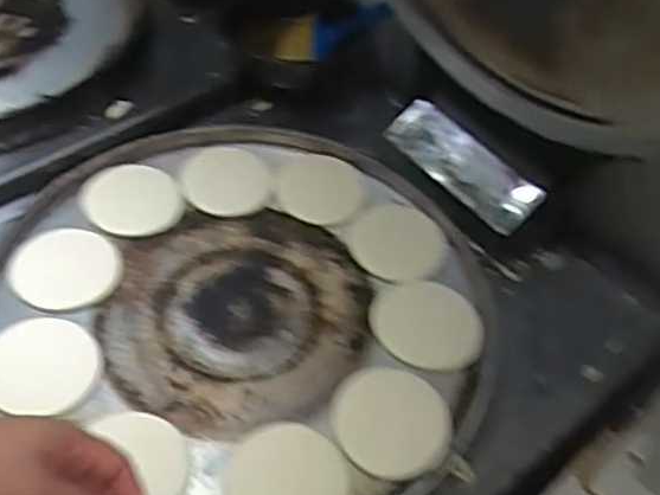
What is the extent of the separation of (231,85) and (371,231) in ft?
0.957

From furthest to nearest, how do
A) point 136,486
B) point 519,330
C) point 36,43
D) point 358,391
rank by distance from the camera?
point 36,43
point 519,330
point 358,391
point 136,486

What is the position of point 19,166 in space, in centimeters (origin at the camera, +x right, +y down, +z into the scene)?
(-38.1, -10.0, 90.0)

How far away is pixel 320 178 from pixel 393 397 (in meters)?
0.291

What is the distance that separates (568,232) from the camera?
863 mm

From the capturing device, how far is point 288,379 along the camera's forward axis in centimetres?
73.0

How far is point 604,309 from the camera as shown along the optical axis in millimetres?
845

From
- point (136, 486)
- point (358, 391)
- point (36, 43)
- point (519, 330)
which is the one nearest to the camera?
point (136, 486)

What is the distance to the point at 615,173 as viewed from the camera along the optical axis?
76.6 centimetres

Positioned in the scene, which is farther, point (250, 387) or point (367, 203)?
point (367, 203)

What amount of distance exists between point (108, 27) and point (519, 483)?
0.792m

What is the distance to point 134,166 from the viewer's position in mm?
848

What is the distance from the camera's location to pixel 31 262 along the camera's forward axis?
2.521 feet

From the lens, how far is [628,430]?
735 millimetres

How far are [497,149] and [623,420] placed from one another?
0.328m

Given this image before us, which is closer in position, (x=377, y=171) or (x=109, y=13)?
(x=377, y=171)

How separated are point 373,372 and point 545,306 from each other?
0.797ft

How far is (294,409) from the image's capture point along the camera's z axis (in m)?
0.706

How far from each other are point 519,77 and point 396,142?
0.627 feet

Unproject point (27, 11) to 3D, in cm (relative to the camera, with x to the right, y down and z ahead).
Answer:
(-42.5, -33.3, 103.1)

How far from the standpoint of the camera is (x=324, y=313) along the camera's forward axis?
2.565 ft

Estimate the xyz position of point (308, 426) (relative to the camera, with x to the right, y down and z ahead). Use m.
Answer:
(-0.020, 0.165, 0.683)
